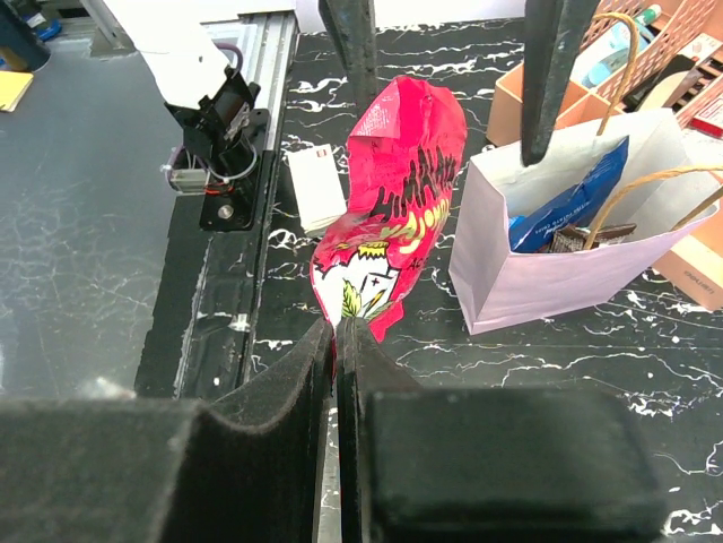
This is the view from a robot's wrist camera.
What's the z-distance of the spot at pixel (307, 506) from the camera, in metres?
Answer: Close to 0.091 m.
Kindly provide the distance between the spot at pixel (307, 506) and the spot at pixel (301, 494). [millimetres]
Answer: About 15 mm apart.
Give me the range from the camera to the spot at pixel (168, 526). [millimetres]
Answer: Looks like 30 mm.
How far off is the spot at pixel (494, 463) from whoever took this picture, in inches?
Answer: Roughly 1.2 in from the viewpoint.
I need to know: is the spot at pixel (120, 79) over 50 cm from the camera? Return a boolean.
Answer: True
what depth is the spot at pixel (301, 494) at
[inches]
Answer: Approximately 3.1 in.
